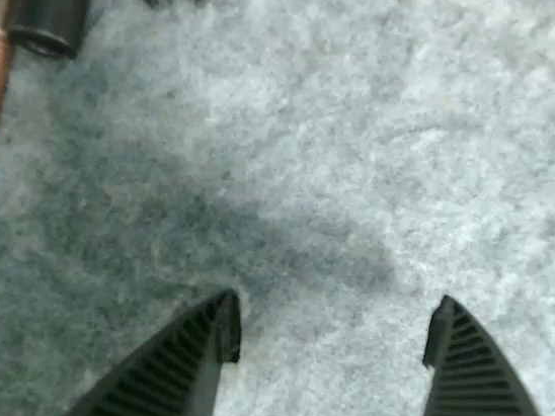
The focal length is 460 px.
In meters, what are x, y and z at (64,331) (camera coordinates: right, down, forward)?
(-0.058, 0.034, 0.124)

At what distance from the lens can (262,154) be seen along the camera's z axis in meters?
0.139

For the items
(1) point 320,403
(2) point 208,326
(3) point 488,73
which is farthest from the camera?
(3) point 488,73

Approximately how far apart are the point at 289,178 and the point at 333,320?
1.76 inches

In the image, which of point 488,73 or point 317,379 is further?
point 488,73

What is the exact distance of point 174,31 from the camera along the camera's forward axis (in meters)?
0.140

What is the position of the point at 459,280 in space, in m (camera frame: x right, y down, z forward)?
(0.057, 0.023, 0.143)

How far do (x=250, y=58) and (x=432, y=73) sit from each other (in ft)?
0.197

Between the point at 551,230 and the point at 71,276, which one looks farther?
the point at 551,230

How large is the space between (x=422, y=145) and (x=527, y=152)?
37 mm

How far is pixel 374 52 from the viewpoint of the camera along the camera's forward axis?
0.149 metres

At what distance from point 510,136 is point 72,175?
138mm

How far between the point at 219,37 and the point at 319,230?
0.067 m

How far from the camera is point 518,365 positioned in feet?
0.469

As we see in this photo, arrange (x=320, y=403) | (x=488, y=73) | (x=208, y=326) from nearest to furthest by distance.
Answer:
1. (x=208, y=326)
2. (x=320, y=403)
3. (x=488, y=73)

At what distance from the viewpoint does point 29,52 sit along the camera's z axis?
133mm

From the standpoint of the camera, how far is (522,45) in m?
0.158

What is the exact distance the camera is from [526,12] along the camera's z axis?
0.526 ft

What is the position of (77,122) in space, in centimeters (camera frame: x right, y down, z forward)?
(-5.7, -2.4, 13.2)

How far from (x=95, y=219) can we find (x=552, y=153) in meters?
0.147

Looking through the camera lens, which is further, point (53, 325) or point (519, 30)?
point (519, 30)

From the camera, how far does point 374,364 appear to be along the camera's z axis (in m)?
0.136

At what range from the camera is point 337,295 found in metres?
0.136
